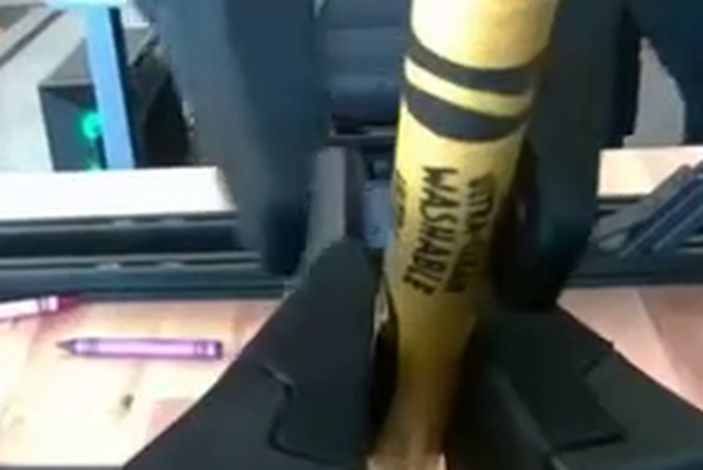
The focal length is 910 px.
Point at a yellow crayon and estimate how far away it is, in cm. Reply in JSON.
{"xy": [465, 153], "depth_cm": 7.1}
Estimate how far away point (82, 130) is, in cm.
208.5
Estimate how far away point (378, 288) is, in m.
0.09
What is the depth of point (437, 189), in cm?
7.4
